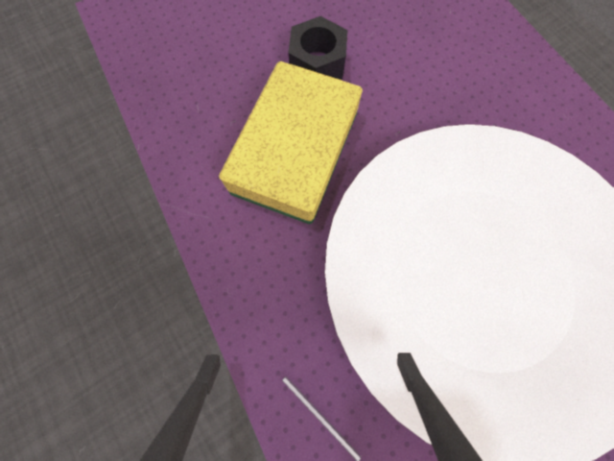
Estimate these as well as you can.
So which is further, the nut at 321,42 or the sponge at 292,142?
nut
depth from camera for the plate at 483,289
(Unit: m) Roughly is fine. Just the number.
0.17
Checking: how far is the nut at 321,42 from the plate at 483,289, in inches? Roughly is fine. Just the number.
8
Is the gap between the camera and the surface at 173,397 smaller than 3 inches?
no
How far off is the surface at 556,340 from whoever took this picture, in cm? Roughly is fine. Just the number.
16
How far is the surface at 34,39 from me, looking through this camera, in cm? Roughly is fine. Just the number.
23
